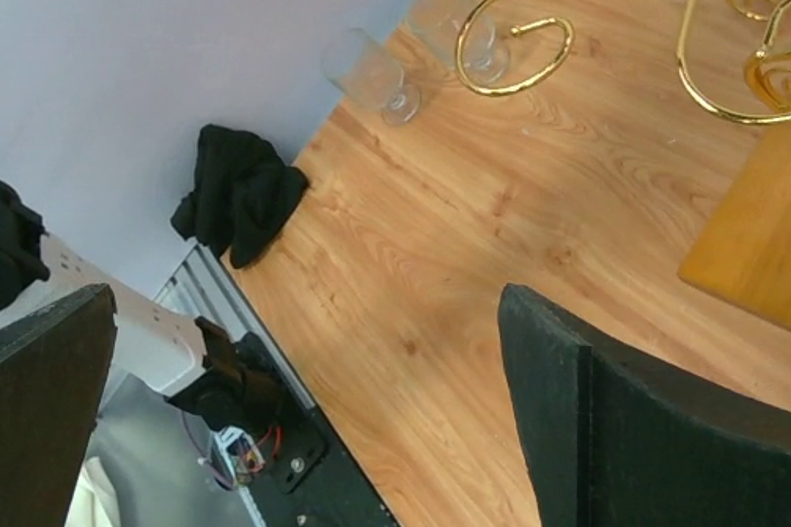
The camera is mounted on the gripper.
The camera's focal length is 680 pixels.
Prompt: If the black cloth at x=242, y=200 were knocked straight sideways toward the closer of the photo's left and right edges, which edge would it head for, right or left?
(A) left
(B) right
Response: A

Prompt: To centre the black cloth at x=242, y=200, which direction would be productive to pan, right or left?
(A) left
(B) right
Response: A

